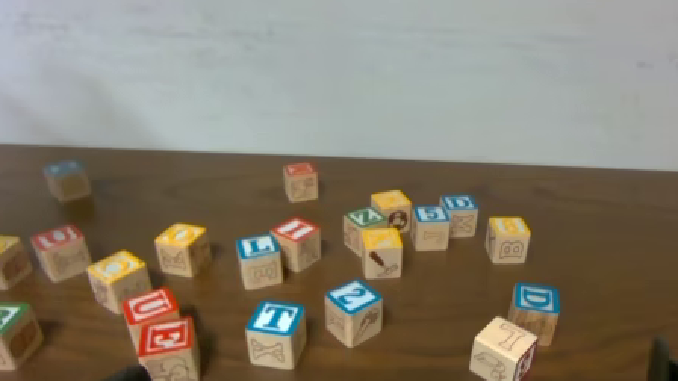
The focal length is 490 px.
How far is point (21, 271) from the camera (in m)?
0.38
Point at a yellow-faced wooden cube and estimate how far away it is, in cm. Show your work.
Position in the image: (118, 274)
Edge pixels: (94, 295), (145, 269)
Size in the image = √((145 − 94)² + (295 − 269)²) = 57 px
True size ≈ 4.2 cm
Depth = focal length × true size / size in the image = 490 × 4.2 / 57 = 36.1 cm
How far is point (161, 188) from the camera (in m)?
0.53
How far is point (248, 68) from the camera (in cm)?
56.7
